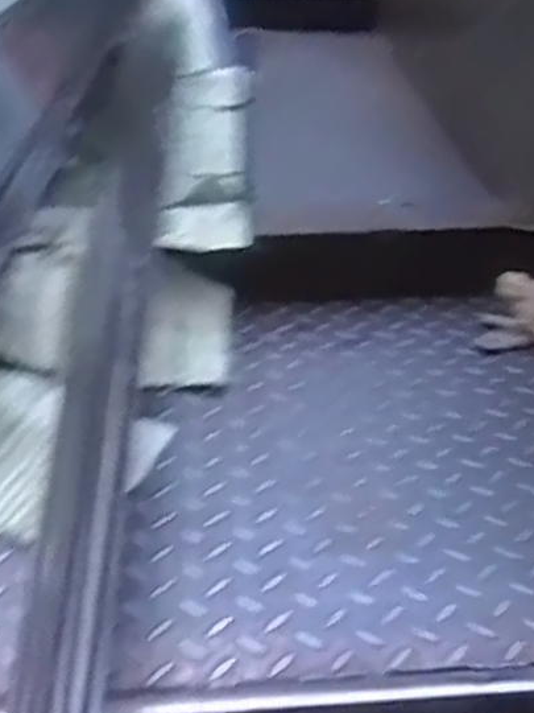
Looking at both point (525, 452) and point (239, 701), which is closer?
point (239, 701)

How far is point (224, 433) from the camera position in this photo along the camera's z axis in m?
0.947

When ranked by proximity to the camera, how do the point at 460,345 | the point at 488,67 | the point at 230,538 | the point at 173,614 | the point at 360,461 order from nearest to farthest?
the point at 173,614 < the point at 230,538 < the point at 360,461 < the point at 460,345 < the point at 488,67

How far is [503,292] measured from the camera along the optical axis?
1155 millimetres

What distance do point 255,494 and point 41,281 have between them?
37.9 centimetres

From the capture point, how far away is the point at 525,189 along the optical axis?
131.5 centimetres

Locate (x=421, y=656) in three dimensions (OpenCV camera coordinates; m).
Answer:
(0.118, 0.229, 0.708)

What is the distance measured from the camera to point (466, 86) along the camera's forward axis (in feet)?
4.540

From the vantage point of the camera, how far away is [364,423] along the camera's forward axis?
38.25 inches

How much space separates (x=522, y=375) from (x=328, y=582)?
0.405m

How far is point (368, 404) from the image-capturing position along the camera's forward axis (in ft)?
3.322

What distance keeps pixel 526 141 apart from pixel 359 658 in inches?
31.62

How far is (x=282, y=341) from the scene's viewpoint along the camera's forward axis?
43.86 inches

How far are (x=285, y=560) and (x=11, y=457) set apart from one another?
31.6 cm

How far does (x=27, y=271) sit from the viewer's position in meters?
1.075

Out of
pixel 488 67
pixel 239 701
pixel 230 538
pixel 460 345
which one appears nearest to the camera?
pixel 239 701

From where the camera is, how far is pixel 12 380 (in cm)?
103.0

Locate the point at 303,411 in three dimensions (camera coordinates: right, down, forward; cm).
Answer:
(3.8, 5.7, 97.9)

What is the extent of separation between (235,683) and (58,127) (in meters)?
0.990

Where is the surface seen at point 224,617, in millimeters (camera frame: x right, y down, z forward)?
(-34, 207, 748)

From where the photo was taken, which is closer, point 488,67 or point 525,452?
point 525,452

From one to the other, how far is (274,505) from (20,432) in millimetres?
293
